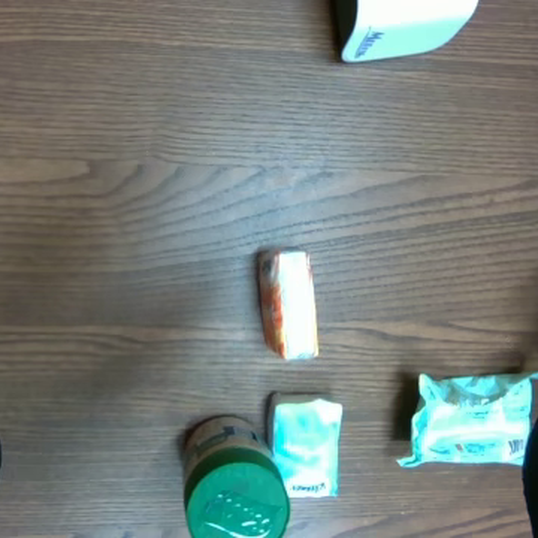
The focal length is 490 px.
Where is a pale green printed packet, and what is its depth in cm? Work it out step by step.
Position in the image: (474, 413)
Edge pixels: (469, 376), (470, 461)
Span in pixels = sqrt((470 - 469)^2 + (461 - 376)^2) = 85 px
Real span: about 6.6 cm
Depth = focal length * real span / span in pixels = 490 * 6.6 / 85 = 38.0 cm
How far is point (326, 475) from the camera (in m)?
0.362
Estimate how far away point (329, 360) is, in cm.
38.9
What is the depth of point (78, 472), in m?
0.369
